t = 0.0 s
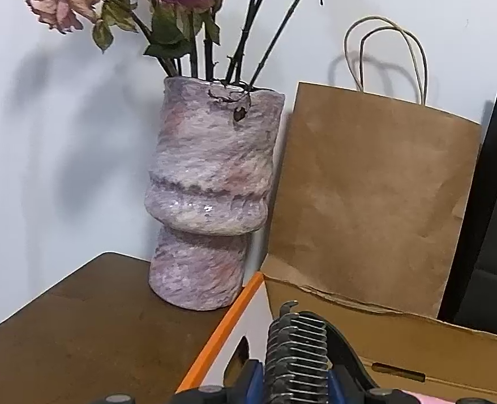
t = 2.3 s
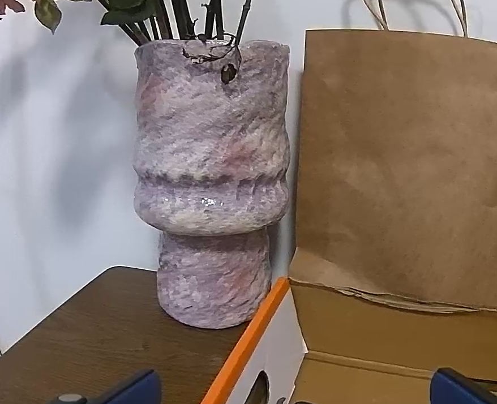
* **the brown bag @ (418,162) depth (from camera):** 32cm.
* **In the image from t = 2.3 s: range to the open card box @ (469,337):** 28cm.
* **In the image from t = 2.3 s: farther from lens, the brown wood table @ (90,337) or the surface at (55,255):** The surface at (55,255).
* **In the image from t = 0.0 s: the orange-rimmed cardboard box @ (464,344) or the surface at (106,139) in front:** The orange-rimmed cardboard box @ (464,344).
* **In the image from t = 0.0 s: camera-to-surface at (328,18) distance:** 47cm.
